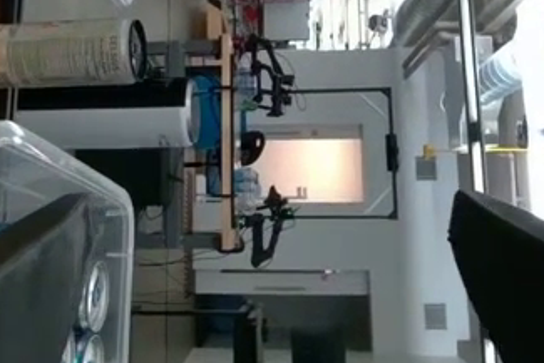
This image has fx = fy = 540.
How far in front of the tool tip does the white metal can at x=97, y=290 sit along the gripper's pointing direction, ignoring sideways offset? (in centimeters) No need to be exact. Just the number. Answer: 24
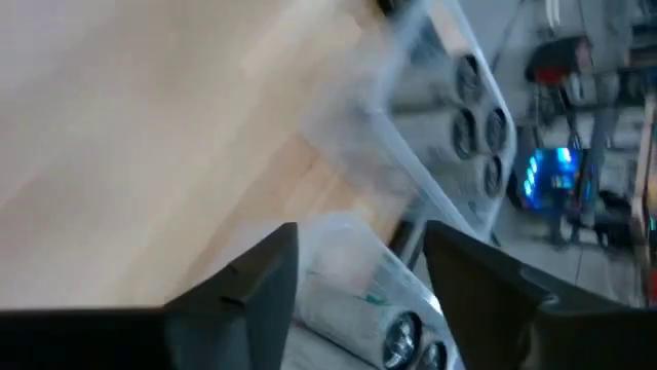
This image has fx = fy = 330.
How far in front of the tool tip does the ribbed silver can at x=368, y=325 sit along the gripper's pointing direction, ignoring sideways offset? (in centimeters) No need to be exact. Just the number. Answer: 13
